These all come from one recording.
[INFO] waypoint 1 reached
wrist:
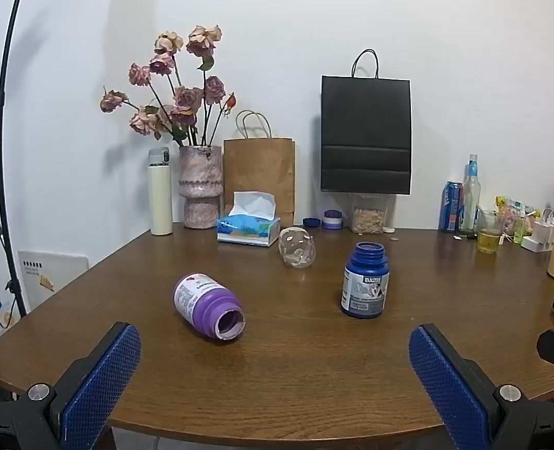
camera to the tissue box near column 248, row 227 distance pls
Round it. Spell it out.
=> seventy-four centimetres
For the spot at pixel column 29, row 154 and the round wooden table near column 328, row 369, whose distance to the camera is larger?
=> the spot at pixel column 29, row 154
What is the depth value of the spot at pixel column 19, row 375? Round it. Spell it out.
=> twenty-three centimetres
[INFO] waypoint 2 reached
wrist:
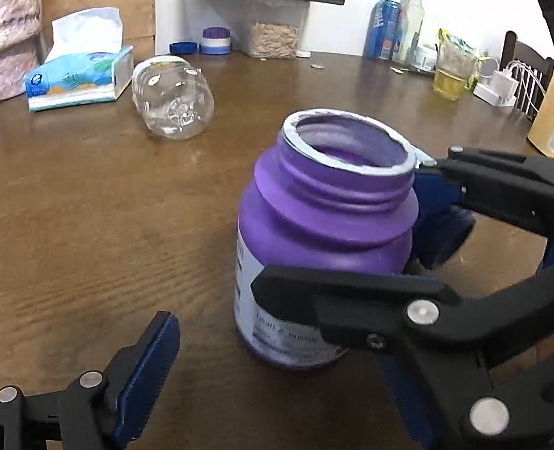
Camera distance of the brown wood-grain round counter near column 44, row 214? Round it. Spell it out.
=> nineteen centimetres
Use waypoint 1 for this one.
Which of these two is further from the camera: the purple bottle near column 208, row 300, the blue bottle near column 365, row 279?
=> the blue bottle
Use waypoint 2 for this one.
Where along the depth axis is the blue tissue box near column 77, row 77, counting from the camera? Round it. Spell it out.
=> thirty centimetres
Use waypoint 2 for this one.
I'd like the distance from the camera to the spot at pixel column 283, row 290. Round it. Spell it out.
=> nine centimetres
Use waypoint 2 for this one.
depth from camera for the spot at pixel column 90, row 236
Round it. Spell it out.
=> eighteen centimetres
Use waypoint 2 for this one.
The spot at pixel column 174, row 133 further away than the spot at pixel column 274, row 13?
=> no
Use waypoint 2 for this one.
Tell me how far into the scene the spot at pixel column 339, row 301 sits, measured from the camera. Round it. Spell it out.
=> eight centimetres
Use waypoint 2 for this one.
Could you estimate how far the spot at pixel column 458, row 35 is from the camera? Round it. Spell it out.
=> seventy-one centimetres
